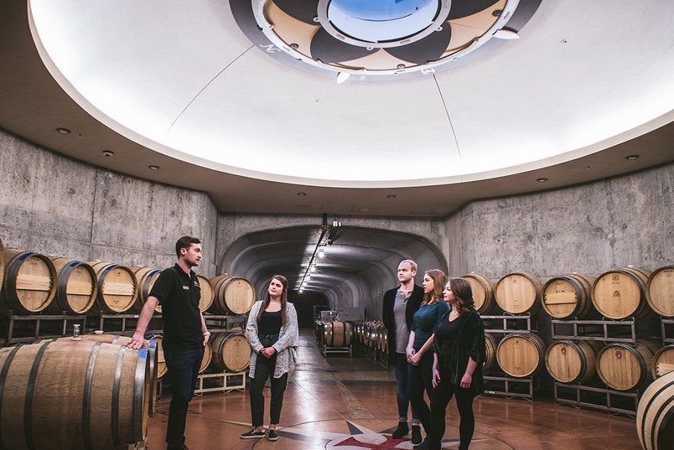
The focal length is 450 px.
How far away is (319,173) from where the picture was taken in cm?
966

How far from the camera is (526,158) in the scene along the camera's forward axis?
8.87m

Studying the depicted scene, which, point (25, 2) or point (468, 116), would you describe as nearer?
point (25, 2)

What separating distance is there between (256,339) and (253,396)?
566mm

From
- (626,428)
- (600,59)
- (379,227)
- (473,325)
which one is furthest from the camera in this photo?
(379,227)

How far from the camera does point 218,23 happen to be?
243 inches

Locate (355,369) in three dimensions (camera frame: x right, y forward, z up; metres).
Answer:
(0.44, 11.07, -3.58)

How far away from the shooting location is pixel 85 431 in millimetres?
2876

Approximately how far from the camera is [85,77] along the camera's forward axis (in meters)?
6.22

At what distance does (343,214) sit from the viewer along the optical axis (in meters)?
12.2

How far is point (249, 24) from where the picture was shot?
6074mm

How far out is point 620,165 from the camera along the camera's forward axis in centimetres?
805

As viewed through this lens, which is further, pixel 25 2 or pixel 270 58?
pixel 270 58

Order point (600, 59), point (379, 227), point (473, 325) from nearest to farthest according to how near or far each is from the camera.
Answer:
point (473, 325) → point (600, 59) → point (379, 227)

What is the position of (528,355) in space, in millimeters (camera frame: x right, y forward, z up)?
(3167, 7563, -2179)

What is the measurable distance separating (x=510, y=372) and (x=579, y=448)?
3.07m

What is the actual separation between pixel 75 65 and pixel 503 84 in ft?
21.0

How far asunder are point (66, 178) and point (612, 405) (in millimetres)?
9552

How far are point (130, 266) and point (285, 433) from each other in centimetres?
557

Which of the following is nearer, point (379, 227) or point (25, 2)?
point (25, 2)

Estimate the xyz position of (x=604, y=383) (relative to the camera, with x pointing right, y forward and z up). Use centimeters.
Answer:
(396, 681, -236)

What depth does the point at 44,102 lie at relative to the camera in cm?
558

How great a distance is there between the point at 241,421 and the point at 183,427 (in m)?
1.80
